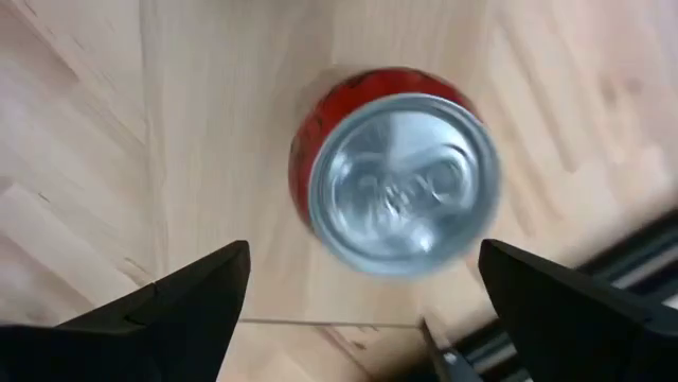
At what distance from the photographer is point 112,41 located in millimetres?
226

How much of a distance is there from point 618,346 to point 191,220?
220mm

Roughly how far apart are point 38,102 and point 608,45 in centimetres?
40.8

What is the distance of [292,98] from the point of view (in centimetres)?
20.4

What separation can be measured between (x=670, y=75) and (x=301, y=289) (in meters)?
0.321

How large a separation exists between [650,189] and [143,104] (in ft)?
1.352

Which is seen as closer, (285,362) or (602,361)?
(602,361)

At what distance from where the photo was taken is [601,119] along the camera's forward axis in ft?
0.877

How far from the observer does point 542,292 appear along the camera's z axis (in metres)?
0.078

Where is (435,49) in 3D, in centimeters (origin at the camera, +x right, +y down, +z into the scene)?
(5.8, -8.4, 20.0)

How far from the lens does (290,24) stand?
0.627 ft

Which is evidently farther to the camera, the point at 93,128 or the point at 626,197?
the point at 626,197

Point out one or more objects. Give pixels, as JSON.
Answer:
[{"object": "red can", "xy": [394, 169]}]

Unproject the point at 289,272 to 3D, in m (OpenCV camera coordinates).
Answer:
(-0.033, 0.055, 0.242)

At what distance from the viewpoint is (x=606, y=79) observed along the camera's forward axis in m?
0.257

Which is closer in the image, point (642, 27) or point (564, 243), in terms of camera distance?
point (642, 27)

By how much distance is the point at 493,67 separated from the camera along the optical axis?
24.6 centimetres

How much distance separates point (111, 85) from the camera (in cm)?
23.5
